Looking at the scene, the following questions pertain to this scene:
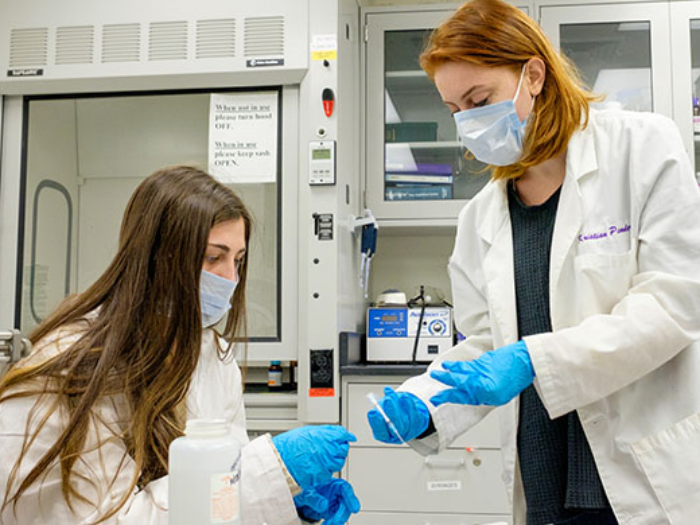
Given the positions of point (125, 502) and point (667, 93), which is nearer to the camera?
point (125, 502)

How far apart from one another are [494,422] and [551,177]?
1108 millimetres

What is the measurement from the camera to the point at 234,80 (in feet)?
7.48

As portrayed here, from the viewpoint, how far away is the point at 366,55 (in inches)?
102

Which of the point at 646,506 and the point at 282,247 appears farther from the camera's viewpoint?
the point at 282,247

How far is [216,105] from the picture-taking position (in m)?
2.33

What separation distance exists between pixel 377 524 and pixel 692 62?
194 cm

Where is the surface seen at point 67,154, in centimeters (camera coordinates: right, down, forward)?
(-100, -39, 253)

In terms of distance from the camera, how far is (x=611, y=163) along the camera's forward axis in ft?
3.61

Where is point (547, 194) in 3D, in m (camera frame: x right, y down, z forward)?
(0.35, -0.12, 1.22)

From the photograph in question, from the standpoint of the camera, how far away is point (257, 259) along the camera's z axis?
232 cm

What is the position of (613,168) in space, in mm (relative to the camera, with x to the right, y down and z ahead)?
(420, -149, 1097)

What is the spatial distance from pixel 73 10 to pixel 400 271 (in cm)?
150

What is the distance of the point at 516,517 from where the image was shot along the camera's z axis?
3.84 feet

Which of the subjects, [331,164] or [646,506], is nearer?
[646,506]

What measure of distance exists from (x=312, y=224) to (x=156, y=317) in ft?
3.83

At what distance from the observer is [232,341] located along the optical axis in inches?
51.9

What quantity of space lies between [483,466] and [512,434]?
97 centimetres

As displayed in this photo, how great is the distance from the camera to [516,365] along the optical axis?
973mm

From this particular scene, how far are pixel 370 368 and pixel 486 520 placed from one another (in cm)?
55

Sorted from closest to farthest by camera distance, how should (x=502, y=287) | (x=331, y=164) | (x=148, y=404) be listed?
(x=148, y=404) < (x=502, y=287) < (x=331, y=164)

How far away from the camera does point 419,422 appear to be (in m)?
1.02

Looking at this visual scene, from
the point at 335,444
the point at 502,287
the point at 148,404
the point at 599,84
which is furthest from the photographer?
the point at 599,84
